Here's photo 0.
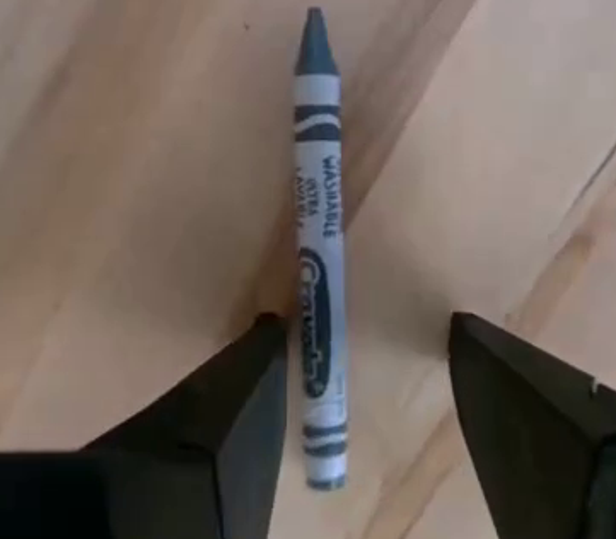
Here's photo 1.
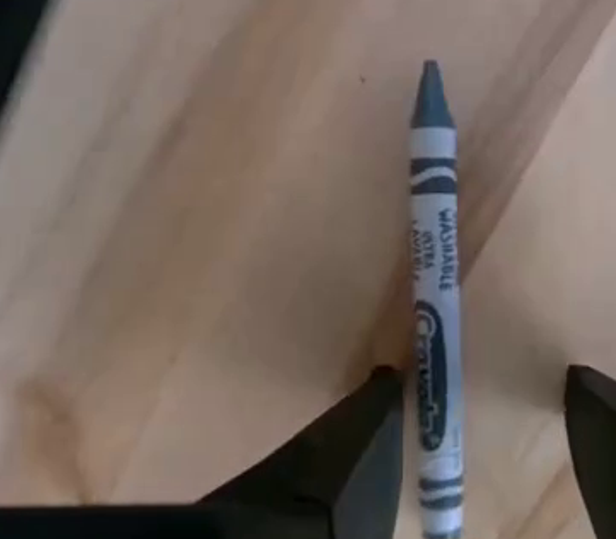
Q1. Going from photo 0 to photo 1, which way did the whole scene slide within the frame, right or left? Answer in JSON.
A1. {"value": "right"}

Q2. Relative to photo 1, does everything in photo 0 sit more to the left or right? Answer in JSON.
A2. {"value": "left"}

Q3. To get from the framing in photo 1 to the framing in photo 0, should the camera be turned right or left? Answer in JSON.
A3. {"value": "right"}

